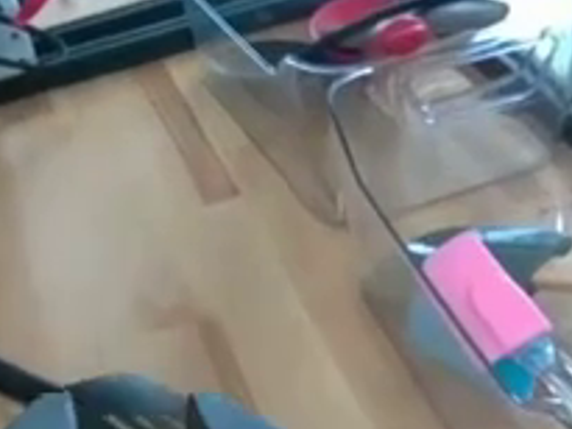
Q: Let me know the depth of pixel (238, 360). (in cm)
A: 45.6 cm
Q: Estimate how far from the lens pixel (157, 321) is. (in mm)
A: 482 mm
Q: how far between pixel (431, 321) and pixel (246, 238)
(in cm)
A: 13.3 cm
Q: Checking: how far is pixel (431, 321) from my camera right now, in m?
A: 0.440 m
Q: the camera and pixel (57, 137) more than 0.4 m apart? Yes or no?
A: Yes
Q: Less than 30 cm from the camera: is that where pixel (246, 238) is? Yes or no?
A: No
